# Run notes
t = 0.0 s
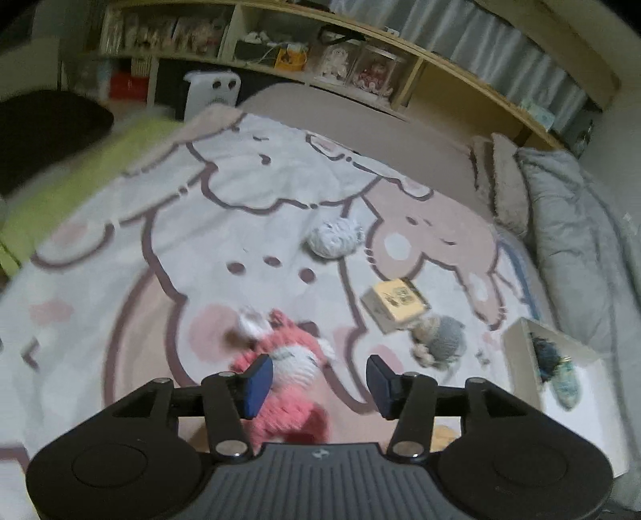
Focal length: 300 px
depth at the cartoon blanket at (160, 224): 28.7 cm
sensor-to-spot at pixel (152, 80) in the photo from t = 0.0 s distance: 86.2 cm
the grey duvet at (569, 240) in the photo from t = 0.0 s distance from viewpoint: 56.5 cm
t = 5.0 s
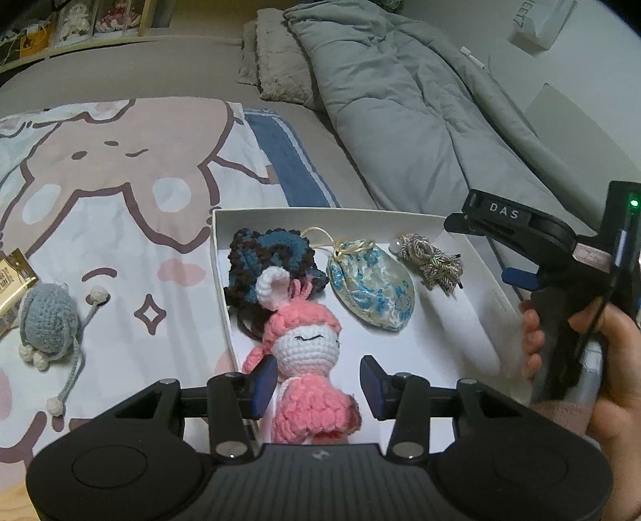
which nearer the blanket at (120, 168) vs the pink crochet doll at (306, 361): the pink crochet doll
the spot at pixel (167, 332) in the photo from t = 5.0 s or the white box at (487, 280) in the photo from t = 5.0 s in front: the spot at pixel (167, 332) in the photo from t = 5.0 s
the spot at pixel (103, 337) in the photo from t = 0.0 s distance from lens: 18.9 cm
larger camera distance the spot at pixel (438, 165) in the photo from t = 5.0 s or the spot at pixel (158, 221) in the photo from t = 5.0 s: the spot at pixel (438, 165) in the photo from t = 5.0 s
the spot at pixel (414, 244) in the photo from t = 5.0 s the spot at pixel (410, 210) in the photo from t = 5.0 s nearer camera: the spot at pixel (414, 244) in the photo from t = 5.0 s
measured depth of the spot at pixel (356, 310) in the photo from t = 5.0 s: 26.2 cm
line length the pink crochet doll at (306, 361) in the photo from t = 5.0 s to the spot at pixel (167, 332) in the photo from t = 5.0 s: 11.0 cm
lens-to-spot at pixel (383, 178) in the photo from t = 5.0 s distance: 41.7 cm
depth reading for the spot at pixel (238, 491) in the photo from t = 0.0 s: 4.7 cm
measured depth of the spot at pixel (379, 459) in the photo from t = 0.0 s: 5.7 cm
